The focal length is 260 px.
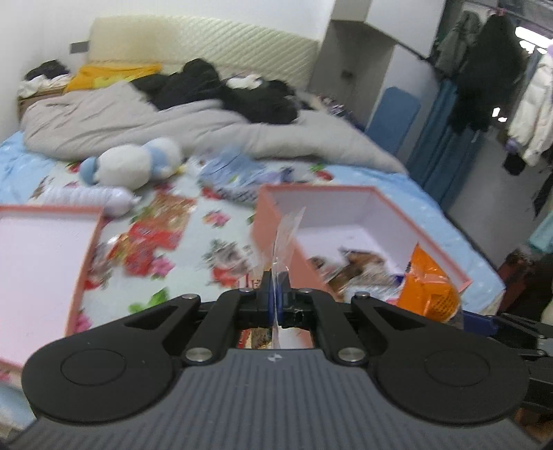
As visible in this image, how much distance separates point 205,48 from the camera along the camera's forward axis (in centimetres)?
156.0

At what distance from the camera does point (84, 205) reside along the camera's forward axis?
0.422m

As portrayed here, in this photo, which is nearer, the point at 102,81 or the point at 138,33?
the point at 102,81

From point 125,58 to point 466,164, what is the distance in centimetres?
293.1

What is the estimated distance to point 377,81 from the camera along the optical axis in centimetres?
177.1

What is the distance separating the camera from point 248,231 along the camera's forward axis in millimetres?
548

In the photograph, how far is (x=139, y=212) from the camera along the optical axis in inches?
19.76

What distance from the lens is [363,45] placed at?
71.68 inches

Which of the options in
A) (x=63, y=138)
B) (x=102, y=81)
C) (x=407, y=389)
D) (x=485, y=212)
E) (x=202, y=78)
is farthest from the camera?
(x=485, y=212)

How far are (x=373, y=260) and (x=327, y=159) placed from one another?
58.0cm

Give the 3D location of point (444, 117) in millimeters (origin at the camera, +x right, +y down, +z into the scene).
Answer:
(1586, -951, 1939)

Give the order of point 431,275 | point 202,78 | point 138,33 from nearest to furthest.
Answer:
point 431,275 < point 202,78 < point 138,33

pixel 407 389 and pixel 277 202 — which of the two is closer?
pixel 407 389

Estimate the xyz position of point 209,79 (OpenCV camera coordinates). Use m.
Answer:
(-0.285, -0.590, 0.973)

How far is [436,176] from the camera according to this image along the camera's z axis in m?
2.115

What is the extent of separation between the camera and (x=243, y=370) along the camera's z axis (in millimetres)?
56

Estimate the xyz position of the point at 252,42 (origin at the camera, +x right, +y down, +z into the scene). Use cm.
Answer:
(-17.9, -132.4, 163.5)

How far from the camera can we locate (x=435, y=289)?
160mm

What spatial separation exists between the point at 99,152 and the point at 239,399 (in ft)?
2.463

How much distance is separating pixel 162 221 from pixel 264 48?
1.771 meters

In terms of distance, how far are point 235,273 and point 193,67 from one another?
1106 mm

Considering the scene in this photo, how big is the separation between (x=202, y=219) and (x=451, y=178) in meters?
2.315

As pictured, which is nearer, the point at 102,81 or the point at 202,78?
the point at 202,78
